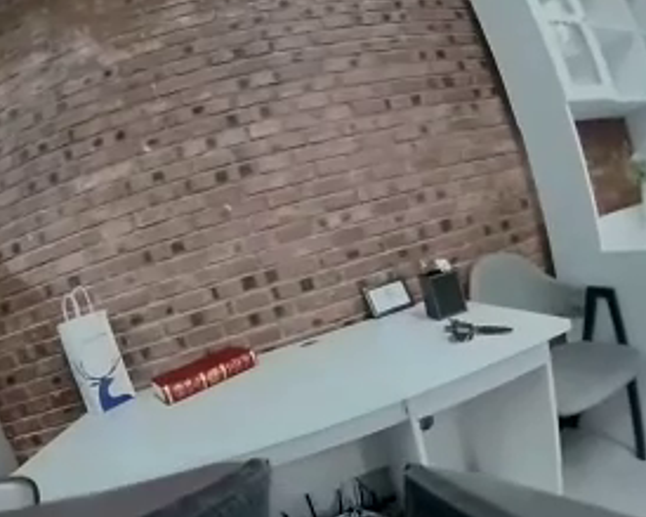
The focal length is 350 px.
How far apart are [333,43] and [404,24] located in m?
0.305

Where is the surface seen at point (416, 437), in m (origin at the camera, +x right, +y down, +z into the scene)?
(0.171, 0.324, 0.588)

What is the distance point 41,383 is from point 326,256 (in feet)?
3.466

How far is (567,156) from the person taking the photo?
3.475ft

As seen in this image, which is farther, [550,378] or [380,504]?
[380,504]

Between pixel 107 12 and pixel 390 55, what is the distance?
1.030 meters

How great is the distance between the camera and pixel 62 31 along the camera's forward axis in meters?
1.021

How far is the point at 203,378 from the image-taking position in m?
0.850

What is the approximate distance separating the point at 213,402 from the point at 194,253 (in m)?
0.503

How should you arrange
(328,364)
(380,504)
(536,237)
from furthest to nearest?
(536,237), (380,504), (328,364)

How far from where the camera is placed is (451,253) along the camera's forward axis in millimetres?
1232

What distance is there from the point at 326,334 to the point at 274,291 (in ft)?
0.707

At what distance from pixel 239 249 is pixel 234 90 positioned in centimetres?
52.5

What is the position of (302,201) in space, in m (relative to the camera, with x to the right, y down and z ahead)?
(-0.064, -0.183, 1.146)

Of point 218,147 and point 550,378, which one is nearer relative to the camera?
point 550,378

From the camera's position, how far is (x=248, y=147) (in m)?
1.123

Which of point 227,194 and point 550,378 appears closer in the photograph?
point 550,378

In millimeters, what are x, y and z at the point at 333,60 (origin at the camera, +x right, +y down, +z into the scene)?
(36, -696, 1186)

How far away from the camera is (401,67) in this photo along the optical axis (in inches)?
48.47

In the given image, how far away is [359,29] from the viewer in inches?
47.60

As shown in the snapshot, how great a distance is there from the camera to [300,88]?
1.161 metres

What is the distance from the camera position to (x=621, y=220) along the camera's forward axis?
126.0cm

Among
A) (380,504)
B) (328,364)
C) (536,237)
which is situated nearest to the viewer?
(328,364)
